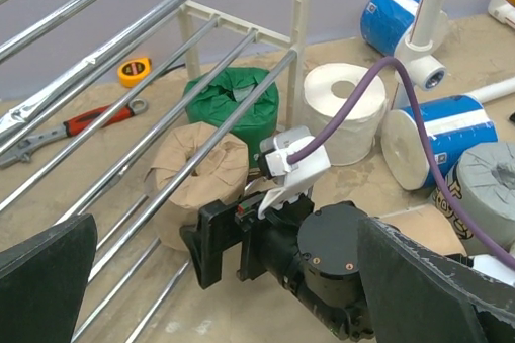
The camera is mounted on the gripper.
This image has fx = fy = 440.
Which way would a fan aimed from the tan-wrapped roll located at [215, 181] at the tan roll located at [421, 222] push the air, right or left as seen by the camera?
Answer: right
Rotate this picture by 180°. Which side is the tan roll located at [421, 222] on relative to the green roll located at [221, 97], left or right?
Answer: left
